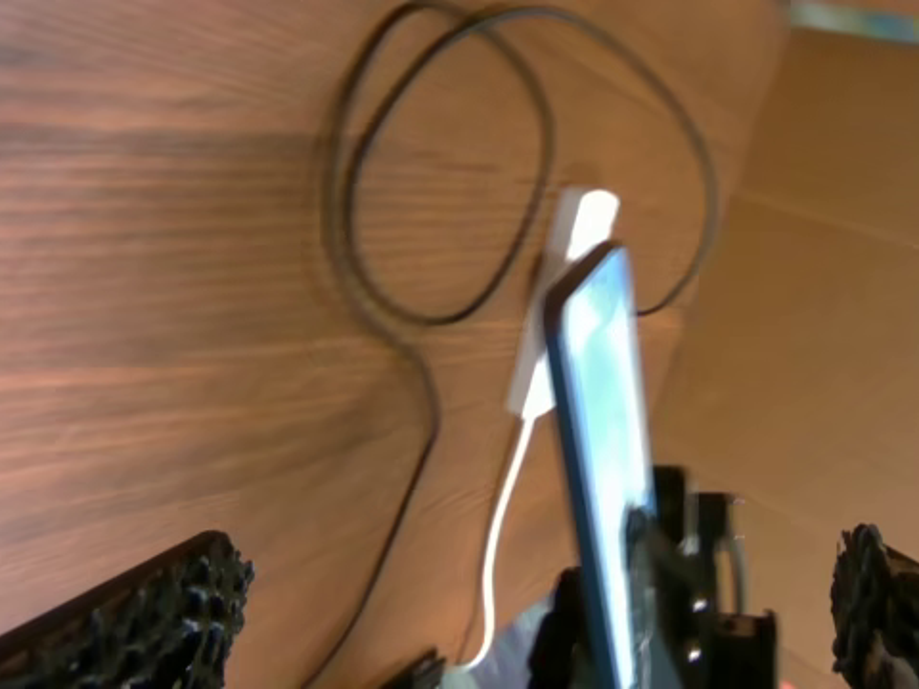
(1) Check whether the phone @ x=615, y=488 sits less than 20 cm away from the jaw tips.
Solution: Yes
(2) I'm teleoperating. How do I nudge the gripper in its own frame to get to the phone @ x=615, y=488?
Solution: Right 2.2 cm / down 5.4 cm / forward 8.5 cm
